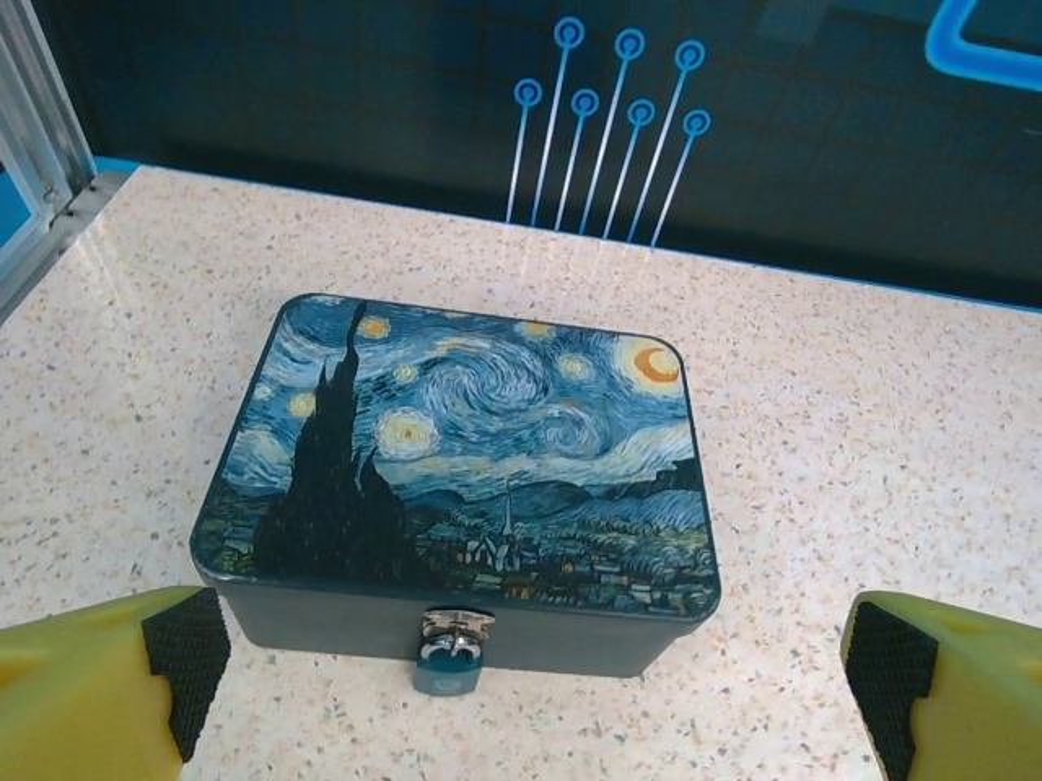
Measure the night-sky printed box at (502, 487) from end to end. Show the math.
Real size ≈ 17.3 cm
Opposite edges: (218, 464), (707, 505)
Size in the image = √((707 - 218)² + (505 - 464)²) = 491 px
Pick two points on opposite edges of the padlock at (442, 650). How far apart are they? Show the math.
Real size ≈ 2.3 cm
Opposite edges: (419, 647), (482, 656)
Size in the image = √((482 - 419)² + (656 - 647)²) = 64 px
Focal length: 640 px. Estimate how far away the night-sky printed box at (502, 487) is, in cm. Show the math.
Depth = focal length · real size / size in the image = 640 · 17.3 / 491 = 22.5 cm
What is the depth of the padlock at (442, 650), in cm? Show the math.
Depth = focal length · real size / size in the image = 640 · 2.3 / 64 = 23.0 cm
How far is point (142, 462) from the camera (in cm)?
29.3
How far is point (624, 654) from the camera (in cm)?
23.5
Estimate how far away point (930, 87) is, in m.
0.389
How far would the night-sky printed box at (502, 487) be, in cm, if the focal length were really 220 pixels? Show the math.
Depth = focal length · real size / size in the image = 220 · 17.3 / 491 = 7.8 cm
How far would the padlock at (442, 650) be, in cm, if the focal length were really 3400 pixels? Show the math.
Depth = focal length · real size / size in the image = 3400 · 2.3 / 64 = 122.2 cm
